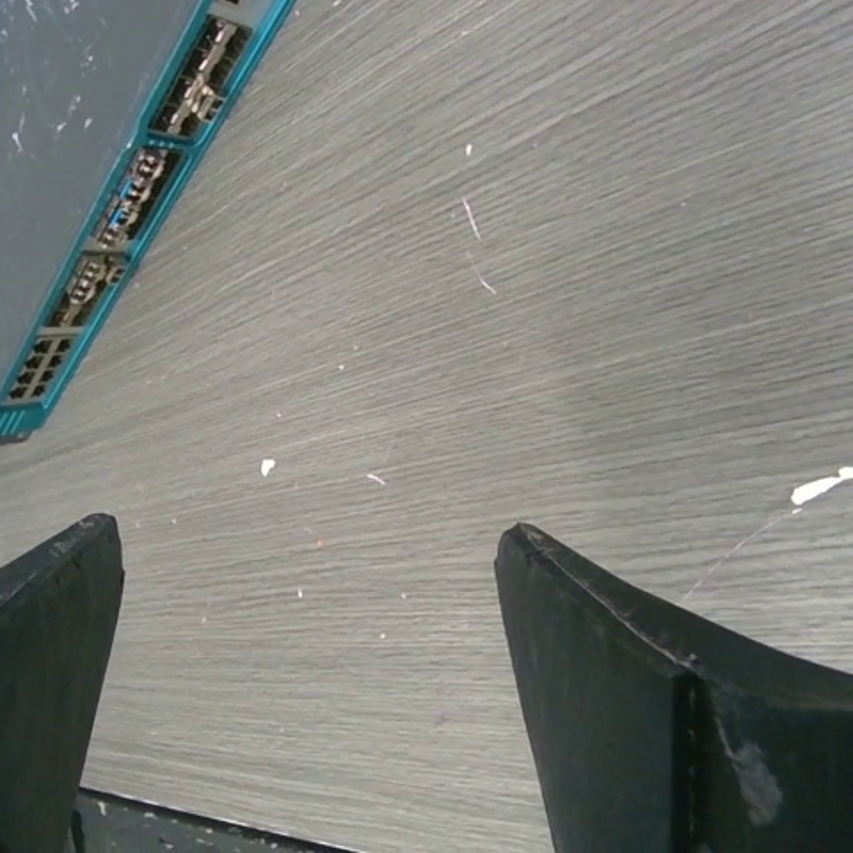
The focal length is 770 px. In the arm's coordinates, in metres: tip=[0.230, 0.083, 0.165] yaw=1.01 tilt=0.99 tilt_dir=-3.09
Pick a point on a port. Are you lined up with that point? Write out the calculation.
Port: pixel (151, 169)
Where the gripper would land if lowered straight down: (607, 448)
Error right in the image ≈ -0.205 m
Error up in the image ≈ 0.118 m
Image right, in the arm's axes = (cos(yaw), sin(yaw)) = (cos(1.01), sin(1.01)) = (0.532, 0.847)
Image up, in the arm's axes = (-sin(yaw), cos(yaw)) = (-0.847, 0.532)
Move = error right × image right + error up × image up = -0.205 × (0.532, 0.847) + 0.118 × (-0.847, 0.532) = (-0.209, -0.111) m
Target = tip + move = (0.230, 0.083) + (-0.209, -0.111) = (0.021, -0.028) m
Length of the move = √((-0.209)² + (-0.111)²) = 0.237 m
Lined up (within 0.02 m)? 0.237 ≥ 0.02, so no
